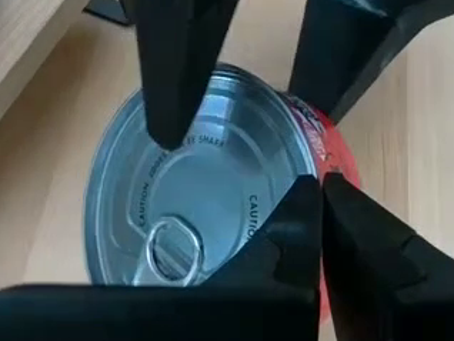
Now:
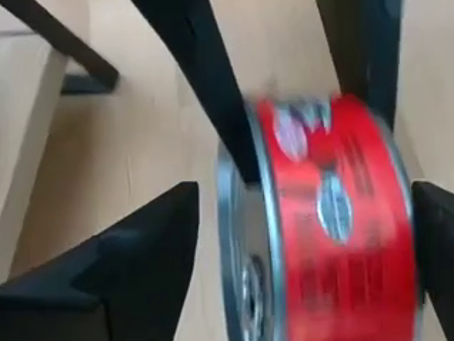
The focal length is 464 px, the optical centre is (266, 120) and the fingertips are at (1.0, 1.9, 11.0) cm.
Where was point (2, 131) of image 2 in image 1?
[9, 20]
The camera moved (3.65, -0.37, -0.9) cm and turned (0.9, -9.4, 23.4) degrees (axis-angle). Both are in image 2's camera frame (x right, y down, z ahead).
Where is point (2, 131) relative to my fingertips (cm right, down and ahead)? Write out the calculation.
Match in image 1: (9, 20)
Lens distortion: small
Without the rotation = (9, 20) rotated by (-0.9, 9.4, -23.4) degrees = (84, 122)
Disparity in x = 84 - 2 = 82 px
Pixels from centre = 84 - 266 = -182 px
Depth = (focal length × move right - pixels from centre × move ahead) / disparity = (464 × 3.65 - (-182) × (-0.9)) / 82 = (1693.6 - 163.8) / 82 = 1529.8 / 82 = 18.7 cm
Right of the camera ≈ -10.8 cm
Down from the camera ≈ 0.4 cm
Offset = (right, down, depth) - fingertips = (-10.8, 0.4, 18.7) - (1.0, 1.9, 11.0) = (-11.8, -1.5, 7.7) cm
Would the fingertips close on that exact spot? no
